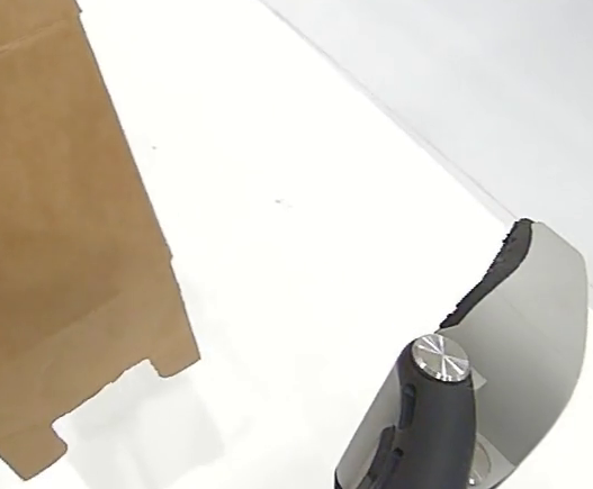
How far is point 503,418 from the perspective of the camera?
0.302 ft

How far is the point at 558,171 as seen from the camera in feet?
4.431

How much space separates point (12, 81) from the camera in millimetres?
119

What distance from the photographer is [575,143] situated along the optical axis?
1401 mm

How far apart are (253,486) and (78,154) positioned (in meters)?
0.265

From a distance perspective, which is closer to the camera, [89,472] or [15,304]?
[15,304]

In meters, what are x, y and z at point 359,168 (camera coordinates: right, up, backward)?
(0.043, 0.060, -0.463)

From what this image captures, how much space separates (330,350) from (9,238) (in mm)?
275

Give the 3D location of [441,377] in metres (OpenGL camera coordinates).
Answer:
(0.020, -0.020, -0.088)

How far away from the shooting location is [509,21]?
5.122 ft

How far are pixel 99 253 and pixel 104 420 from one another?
210mm

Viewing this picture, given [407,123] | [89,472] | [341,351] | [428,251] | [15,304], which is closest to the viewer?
[15,304]

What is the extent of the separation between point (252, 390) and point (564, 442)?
210mm

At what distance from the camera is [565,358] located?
0.304 ft

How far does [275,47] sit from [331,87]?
68 millimetres

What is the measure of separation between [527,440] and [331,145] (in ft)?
1.283

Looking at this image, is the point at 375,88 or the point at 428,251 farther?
the point at 375,88

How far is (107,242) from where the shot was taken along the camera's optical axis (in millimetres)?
164

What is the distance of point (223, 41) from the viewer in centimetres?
49.9

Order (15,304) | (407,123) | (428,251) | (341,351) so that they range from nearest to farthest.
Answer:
1. (15,304)
2. (341,351)
3. (428,251)
4. (407,123)

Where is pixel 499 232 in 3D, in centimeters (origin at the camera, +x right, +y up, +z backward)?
(15.1, 0.8, -46.1)

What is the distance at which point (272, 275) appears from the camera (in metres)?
0.402

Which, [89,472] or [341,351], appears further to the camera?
[341,351]
